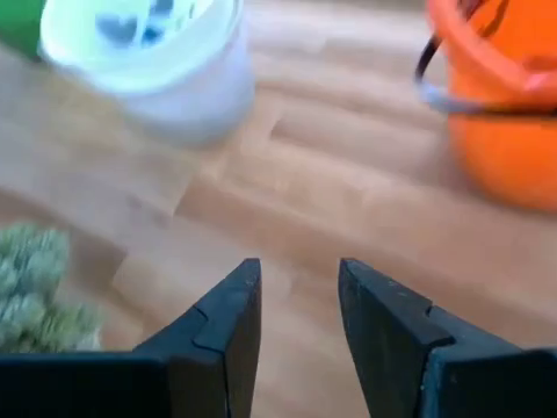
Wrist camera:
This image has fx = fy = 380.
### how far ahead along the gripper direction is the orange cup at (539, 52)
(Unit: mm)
roughly 181 mm

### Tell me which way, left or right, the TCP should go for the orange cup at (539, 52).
right

